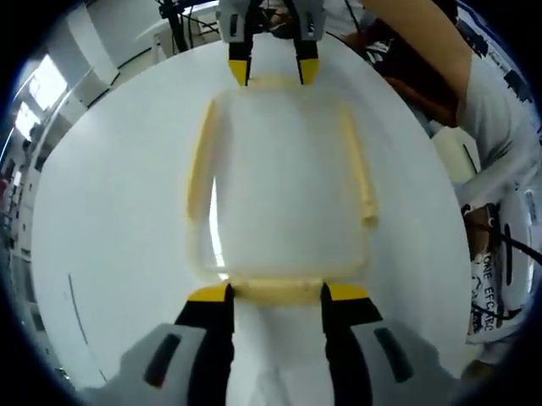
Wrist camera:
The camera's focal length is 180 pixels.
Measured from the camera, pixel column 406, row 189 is 14.3 cm away.
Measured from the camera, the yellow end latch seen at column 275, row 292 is 11.1 cm away.
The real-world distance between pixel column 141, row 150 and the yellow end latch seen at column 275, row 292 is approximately 21.1 cm.
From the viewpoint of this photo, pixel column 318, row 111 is 17.2 cm away.
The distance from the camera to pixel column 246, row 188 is 14.6 cm.
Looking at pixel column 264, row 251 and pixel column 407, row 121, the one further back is pixel column 407, row 121.
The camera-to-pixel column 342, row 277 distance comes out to 12.2 cm.
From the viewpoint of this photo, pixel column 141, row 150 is 16.7 cm away.
